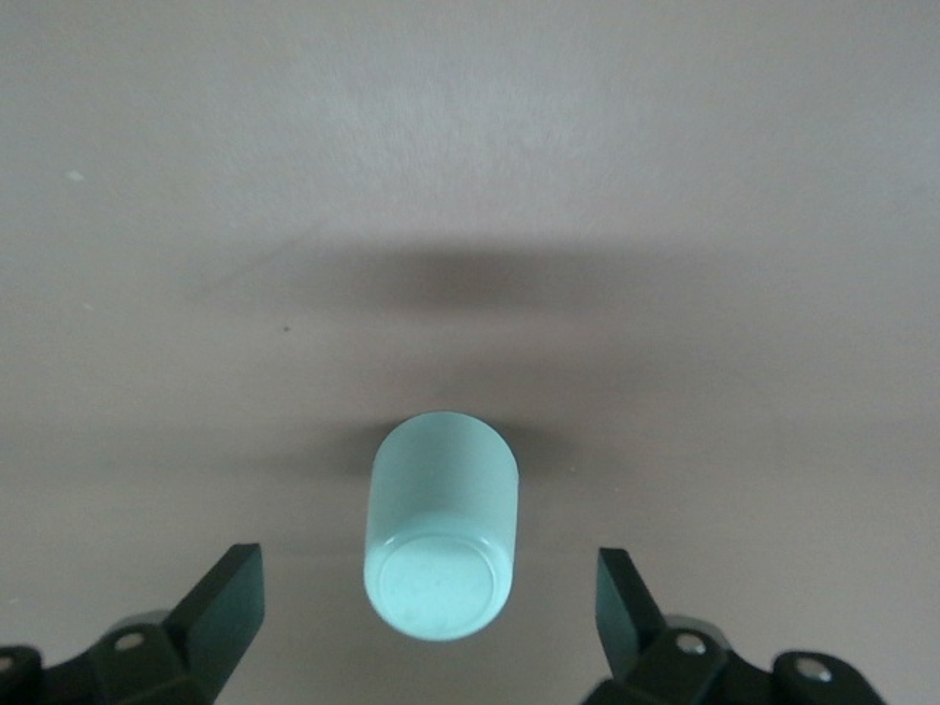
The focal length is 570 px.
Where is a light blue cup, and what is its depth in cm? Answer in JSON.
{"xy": [445, 473], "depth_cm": 23.7}
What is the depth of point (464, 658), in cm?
32.1
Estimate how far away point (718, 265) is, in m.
0.263
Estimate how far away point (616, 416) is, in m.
0.282
